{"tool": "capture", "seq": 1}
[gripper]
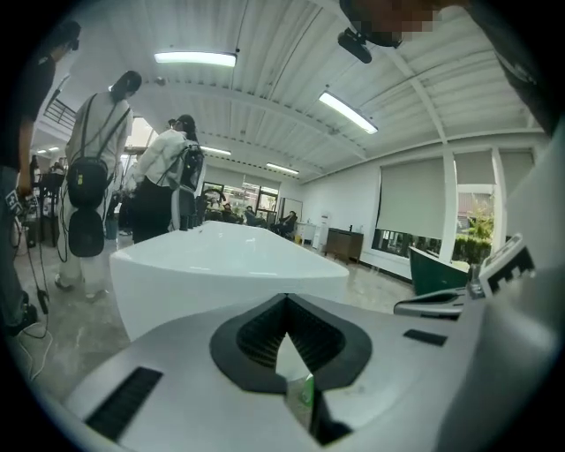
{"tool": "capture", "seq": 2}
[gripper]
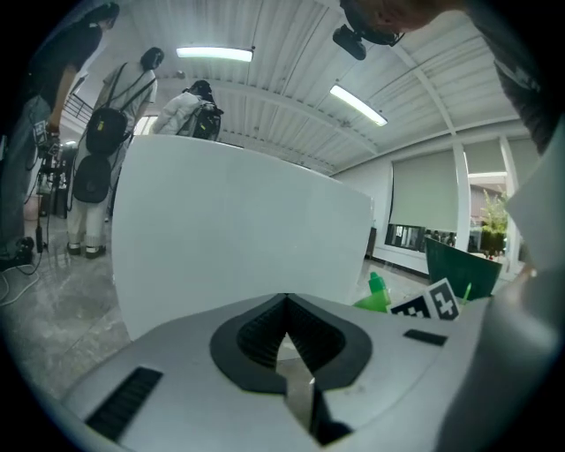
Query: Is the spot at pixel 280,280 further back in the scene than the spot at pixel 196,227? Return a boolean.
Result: True
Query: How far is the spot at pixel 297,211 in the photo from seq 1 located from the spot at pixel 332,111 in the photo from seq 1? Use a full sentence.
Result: The distance from the spot at pixel 297,211 in the photo from seq 1 to the spot at pixel 332,111 in the photo from seq 1 is 12.8 ft.
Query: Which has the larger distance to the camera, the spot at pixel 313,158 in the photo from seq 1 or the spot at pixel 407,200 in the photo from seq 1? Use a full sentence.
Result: Between the spot at pixel 313,158 in the photo from seq 1 and the spot at pixel 407,200 in the photo from seq 1, the greater distance from the camera belongs to the spot at pixel 313,158 in the photo from seq 1.
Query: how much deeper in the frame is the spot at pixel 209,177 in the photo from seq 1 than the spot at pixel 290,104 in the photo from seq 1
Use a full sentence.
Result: The spot at pixel 209,177 in the photo from seq 1 is farther from the camera than the spot at pixel 290,104 in the photo from seq 1 by 8.2 ft.
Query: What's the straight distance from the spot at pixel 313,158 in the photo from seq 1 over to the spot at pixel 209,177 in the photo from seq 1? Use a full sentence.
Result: The segment joining the spot at pixel 313,158 in the photo from seq 1 and the spot at pixel 209,177 in the photo from seq 1 has a length of 12.8 ft.
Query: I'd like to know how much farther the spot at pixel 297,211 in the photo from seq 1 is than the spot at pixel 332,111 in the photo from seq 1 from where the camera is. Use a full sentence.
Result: From the viewpoint, the spot at pixel 297,211 in the photo from seq 1 is farther than the spot at pixel 332,111 in the photo from seq 1 by approximately 11.6 ft.
